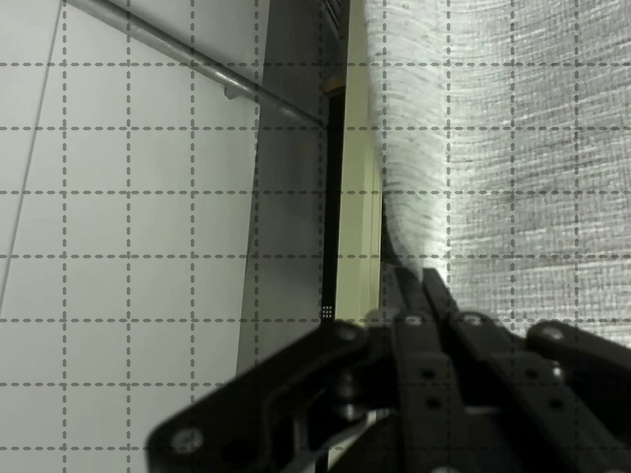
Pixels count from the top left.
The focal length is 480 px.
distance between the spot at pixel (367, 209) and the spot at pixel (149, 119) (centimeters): 56
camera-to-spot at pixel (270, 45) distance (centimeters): 150
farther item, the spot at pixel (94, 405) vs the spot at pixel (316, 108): spot at pixel (316, 108)
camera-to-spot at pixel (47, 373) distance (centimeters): 88
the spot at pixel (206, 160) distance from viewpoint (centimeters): 124
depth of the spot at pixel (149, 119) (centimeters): 112
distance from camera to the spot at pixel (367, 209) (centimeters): 119
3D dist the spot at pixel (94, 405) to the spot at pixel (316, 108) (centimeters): 109
